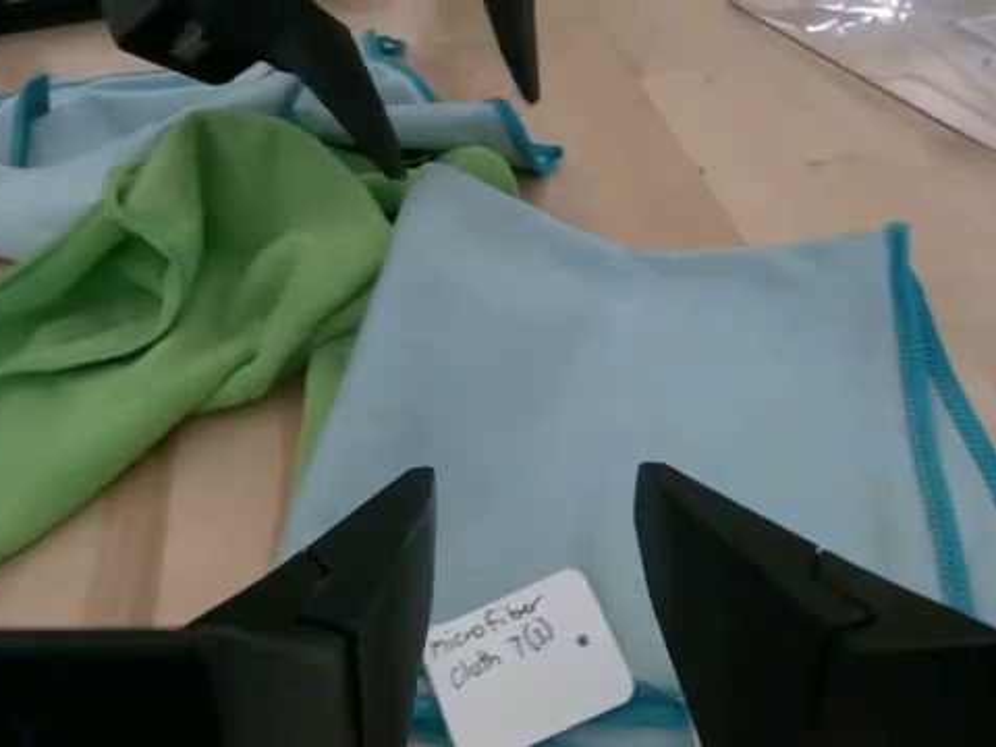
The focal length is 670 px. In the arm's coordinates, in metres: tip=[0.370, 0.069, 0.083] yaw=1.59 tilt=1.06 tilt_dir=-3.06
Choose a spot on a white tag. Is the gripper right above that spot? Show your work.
White tag: at (523, 648)
Going straight down, the gripper lands at: (550, 665)
Offset right in the image ≈ -0.007 m
Offset up in the image ≈ 0.004 m
Image right, in the arm's axes = (cos(yaw), sin(yaw)) = (cos(1.59), sin(1.59)) = (-0.019, 1.000)
Image up, in the arm's axes = (-sin(yaw), cos(yaw)) = (-1.000, -0.019)
Move = offset right × image right + offset up × image up = -0.007 × (-0.019, 1.000) + 0.004 × (-1.000, -0.019) = (-0.004, -0.007) m
Goal = tip + move = (0.370, 0.069) + (-0.004, -0.007) = (0.366, 0.062) m
Length of the move = √((-0.004)² + (-0.007)²) = 0.008 m
Lined up (within 0.02 m)? 0.008 < 0.02, so yes
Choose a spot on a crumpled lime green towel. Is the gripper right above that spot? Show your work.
Crumpled lime green towel: at (156, 312)
Going straight down, the gripper lands at: (550, 665)
Offset right in the image ≈ -0.139 m
Offset up in the image ≈ 0.126 m
Image right, in the arm's axes = (cos(yaw), sin(yaw)) = (cos(1.59), sin(1.59)) = (-0.019, 1.000)
Image up, in the arm's axes = (-sin(yaw), cos(yaw)) = (-1.000, -0.019)
Move = offset right × image right + offset up × image up = -0.139 × (-0.019, 1.000) + 0.126 × (-1.000, -0.019) = (-0.123, -0.141) m
Goal = tip + move = (0.370, 0.069) + (-0.123, -0.141) = (0.247, -0.072) m
Length of the move = √((-0.123)² + (-0.141)²) = 0.187 m
Lined up (within 0.02 m)? 0.187 ≥ 0.02, so no
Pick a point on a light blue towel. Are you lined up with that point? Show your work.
Light blue towel: at (633, 374)
Going straight down, the gripper lands at: (550, 665)
Offset right in the image ≈ 0.037 m
Offset up in the image ≈ 0.099 m
Image right, in the arm's axes = (cos(yaw), sin(yaw)) = (cos(1.59), sin(1.59)) = (-0.019, 1.000)
Image up, in the arm's axes = (-sin(yaw), cos(yaw)) = (-1.000, -0.019)
Move = offset right × image right + offset up × image up = 0.037 × (-0.019, 1.000) + 0.099 × (-1.000, -0.019) = (-0.100, 0.035) m
Goal = tip + move = (0.370, 0.069) + (-0.100, 0.035) = (0.270, 0.104) m
Length of the move = √((-0.100)² + 0.035²) = 0.106 m
Lined up (within 0.02 m)? 0.106 ≥ 0.02, so no
